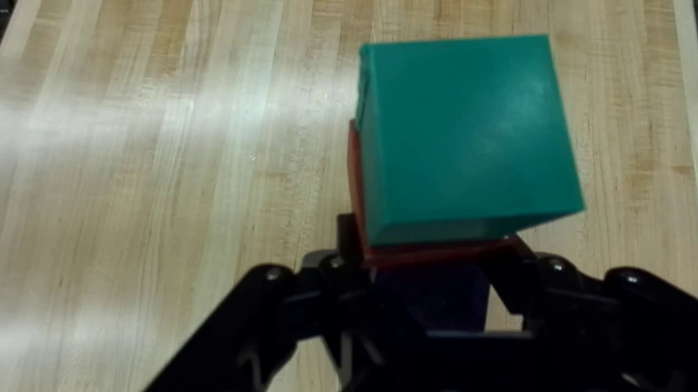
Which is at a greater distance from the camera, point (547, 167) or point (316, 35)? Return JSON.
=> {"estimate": "point (316, 35)"}
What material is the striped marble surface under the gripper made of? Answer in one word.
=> Wood
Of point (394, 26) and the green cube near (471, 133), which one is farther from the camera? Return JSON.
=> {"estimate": "point (394, 26)"}
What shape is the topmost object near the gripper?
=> A cube
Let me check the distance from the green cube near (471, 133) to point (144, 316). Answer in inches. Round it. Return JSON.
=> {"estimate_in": 11}
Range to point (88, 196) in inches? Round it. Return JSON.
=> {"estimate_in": 12}
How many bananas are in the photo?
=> None
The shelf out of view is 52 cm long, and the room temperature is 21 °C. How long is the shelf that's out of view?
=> The shelf is 52 cm long.
